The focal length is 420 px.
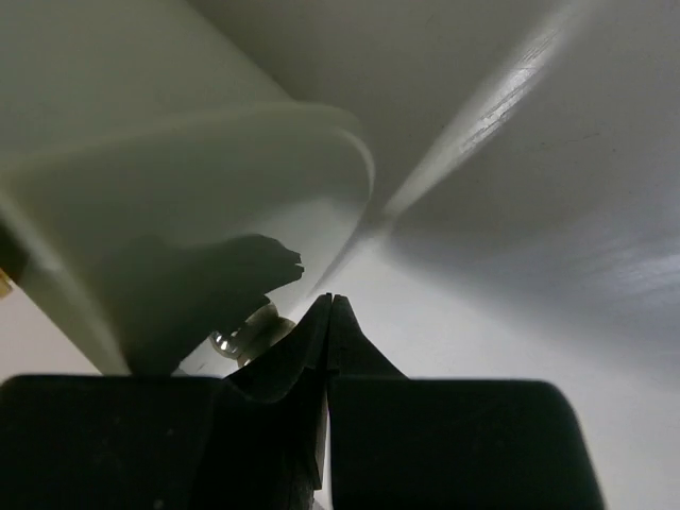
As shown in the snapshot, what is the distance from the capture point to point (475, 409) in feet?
0.106

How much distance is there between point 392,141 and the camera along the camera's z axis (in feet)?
0.410

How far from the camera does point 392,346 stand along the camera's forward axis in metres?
0.199

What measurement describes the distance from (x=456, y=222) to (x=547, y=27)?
5.8 cm

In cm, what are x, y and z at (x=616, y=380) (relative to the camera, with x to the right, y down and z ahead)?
(8.0, 3.9, 12.4)

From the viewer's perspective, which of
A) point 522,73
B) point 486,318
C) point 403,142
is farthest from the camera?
point 486,318

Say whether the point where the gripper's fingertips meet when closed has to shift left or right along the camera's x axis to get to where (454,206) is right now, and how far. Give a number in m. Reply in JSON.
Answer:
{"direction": "right", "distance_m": 0.037}

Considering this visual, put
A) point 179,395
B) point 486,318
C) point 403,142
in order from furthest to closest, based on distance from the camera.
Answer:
point 486,318
point 403,142
point 179,395

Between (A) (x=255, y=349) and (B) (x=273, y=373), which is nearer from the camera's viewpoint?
(B) (x=273, y=373)

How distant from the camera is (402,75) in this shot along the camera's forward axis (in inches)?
4.33

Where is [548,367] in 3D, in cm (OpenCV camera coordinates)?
(6.7, 3.9, 13.9)

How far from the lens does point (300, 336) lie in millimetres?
102

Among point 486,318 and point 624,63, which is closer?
point 624,63

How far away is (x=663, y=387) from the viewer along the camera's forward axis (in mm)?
115

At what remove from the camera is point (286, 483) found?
6.1cm

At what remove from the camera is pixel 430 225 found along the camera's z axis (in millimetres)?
136

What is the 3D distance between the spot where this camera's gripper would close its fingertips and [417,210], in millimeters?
45

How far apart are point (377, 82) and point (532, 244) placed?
62 millimetres

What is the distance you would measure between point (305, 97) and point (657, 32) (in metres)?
0.096

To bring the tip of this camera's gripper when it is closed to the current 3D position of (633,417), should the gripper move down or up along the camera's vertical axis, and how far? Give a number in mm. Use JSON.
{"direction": "down", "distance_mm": 32}

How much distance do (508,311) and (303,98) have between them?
0.321ft

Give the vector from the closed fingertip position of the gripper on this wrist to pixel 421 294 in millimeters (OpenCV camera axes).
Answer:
(33, -3, 11)

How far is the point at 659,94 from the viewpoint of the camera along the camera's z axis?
7.7 cm

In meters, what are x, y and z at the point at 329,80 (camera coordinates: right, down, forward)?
(-0.006, -0.052, 0.127)

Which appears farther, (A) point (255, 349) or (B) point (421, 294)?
(B) point (421, 294)
